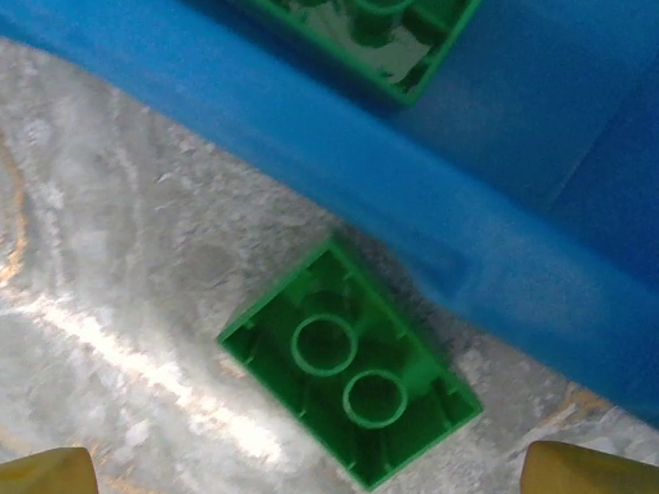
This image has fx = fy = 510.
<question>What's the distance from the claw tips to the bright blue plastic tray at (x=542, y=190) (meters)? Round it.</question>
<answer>0.08 meters</answer>
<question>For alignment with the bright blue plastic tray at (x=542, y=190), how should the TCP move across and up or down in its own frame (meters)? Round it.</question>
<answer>Right by 0.05 meters / up by 0.04 meters</answer>
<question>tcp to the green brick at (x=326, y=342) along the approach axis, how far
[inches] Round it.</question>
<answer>1 inch</answer>
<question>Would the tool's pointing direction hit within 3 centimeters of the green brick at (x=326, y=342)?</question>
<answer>Yes</answer>
